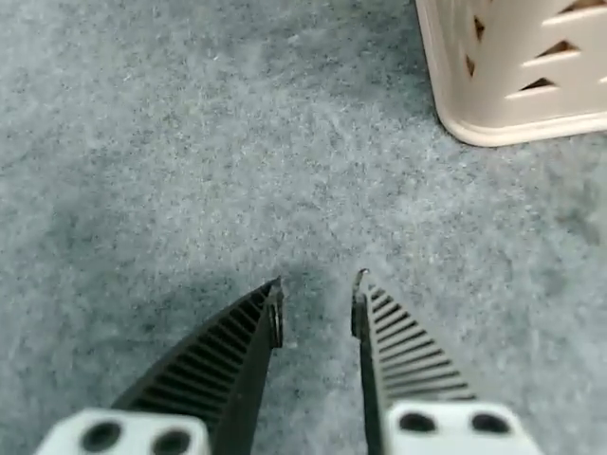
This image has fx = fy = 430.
Question: Please verify whether the lens is less than 4 inches from pixel (300,130). Return a boolean.
Answer: false

Question: I'd like the distance from the camera to pixel (31,47). Answer in a sentence.
Answer: From the lens, pixel (31,47) is about 8.3 inches away.

Question: Work out how far pixel (241,335) is from pixel (17,293). Answer in a sentence.
Answer: As the crow flies, pixel (241,335) to pixel (17,293) is 4.6 inches.

